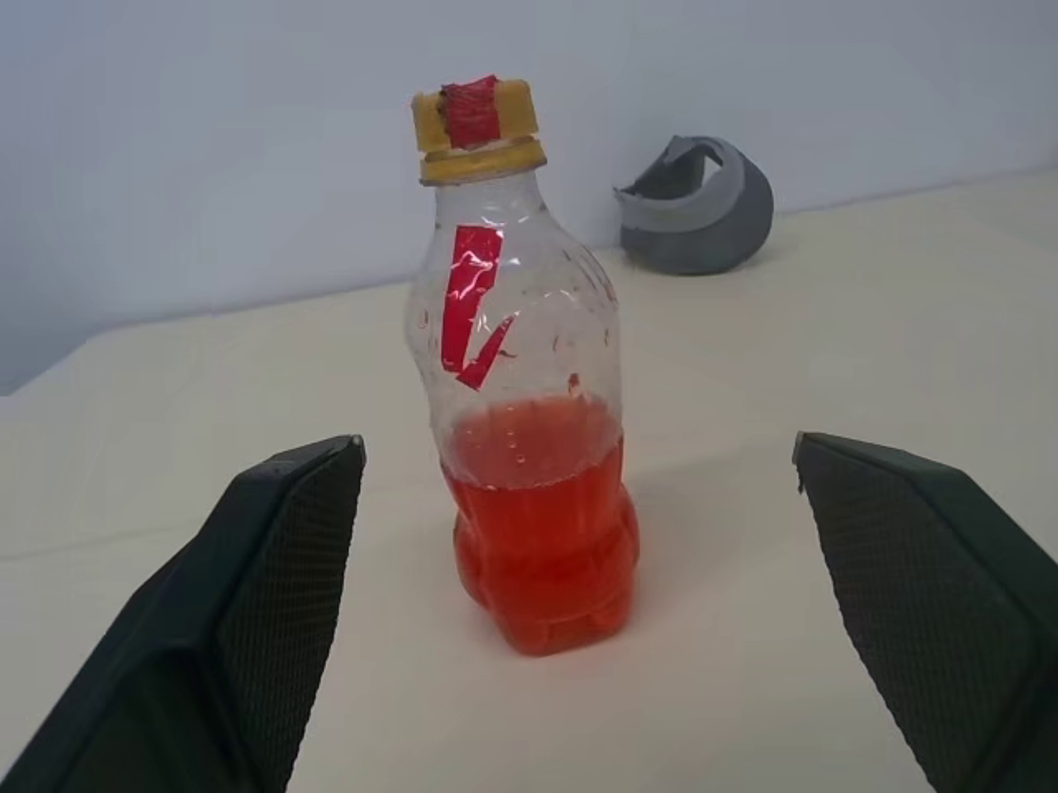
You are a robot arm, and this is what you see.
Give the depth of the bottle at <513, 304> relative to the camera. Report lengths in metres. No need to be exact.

0.17 metres

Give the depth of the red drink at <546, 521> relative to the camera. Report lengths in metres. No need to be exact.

0.19 metres

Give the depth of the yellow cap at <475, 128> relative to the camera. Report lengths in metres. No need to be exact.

0.15 metres

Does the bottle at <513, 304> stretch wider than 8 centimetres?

No

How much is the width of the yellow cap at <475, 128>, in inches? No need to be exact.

1 inch

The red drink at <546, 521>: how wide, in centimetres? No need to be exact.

6 centimetres

